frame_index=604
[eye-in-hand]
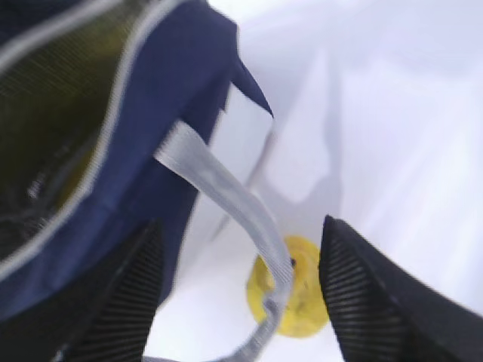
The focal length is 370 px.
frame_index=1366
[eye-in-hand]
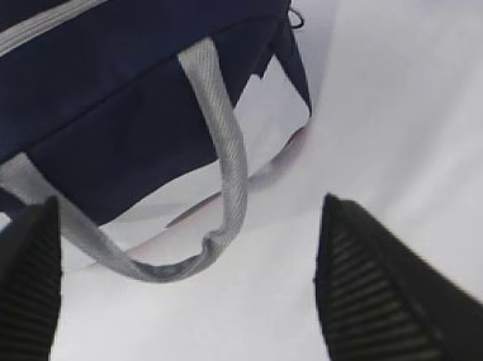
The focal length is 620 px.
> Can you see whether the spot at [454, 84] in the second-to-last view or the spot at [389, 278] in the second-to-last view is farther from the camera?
The spot at [454, 84] in the second-to-last view
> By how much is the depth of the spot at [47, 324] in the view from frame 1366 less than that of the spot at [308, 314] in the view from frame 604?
0.174 m
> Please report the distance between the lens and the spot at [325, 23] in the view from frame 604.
0.447 m
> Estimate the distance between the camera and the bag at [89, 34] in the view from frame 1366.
0.311 m
